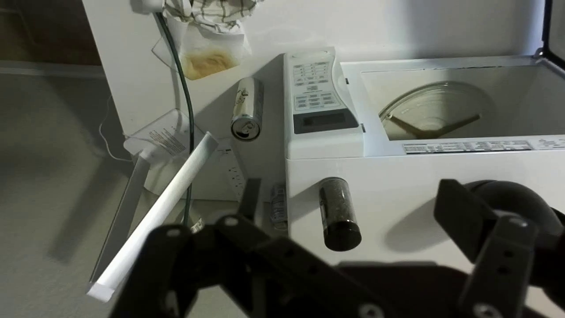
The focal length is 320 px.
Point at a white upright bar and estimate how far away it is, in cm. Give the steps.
Position in the image: (155, 217)
Endpoints: (96, 298), (215, 140)
Size in the image = √((215 - 96)² + (298 - 140)²) = 198 px
True size ≈ 32.0 cm
Distance from the camera = focal length · true size / size in the image = 320 · 32.0 / 198 = 51.7 cm
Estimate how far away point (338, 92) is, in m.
0.488
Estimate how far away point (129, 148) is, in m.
0.769
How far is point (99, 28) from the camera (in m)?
0.608
